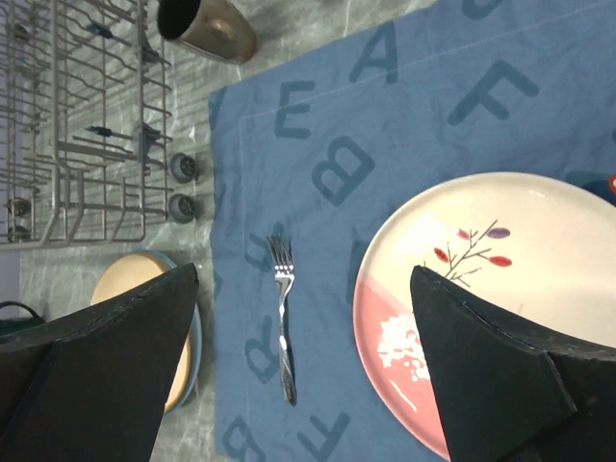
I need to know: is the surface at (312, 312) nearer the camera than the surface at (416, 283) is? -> no
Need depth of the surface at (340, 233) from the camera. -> about 0.338 m
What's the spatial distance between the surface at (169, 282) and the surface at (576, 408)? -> about 0.112 m
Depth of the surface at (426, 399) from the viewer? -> about 0.287 m
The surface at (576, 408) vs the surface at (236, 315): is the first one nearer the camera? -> yes
